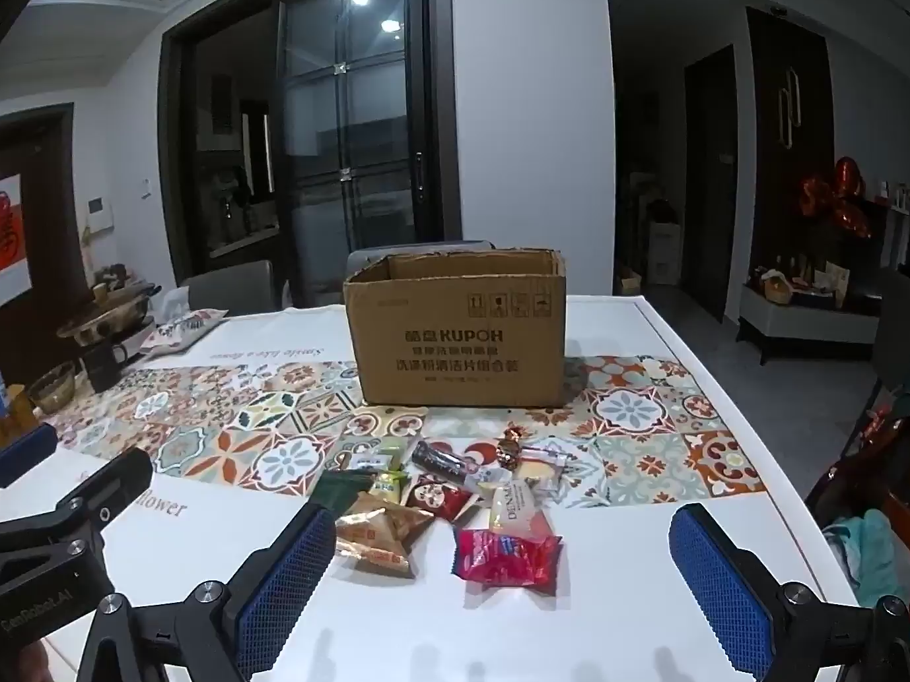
Question: Could you tell me the width of the cardboard box at 447,327? No need to be exact. Reply in plain English.
Answer: Best guess: 9 inches.

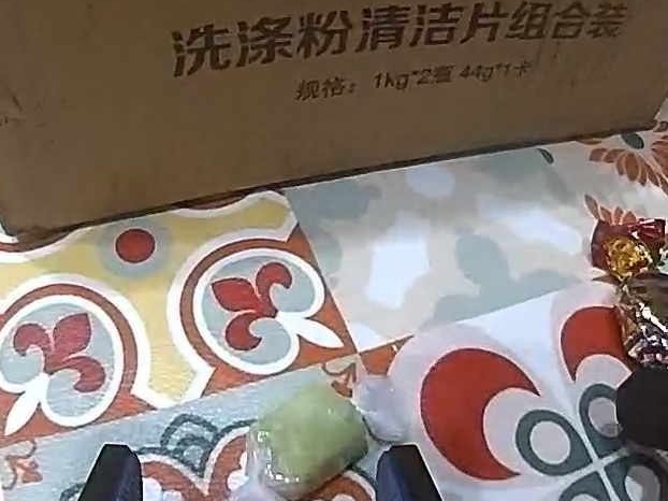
Question: Could you tell me the width of the green snack at 310,434? No need to be exact. Reply in plain English.
Answer: Best guess: 1 inch.

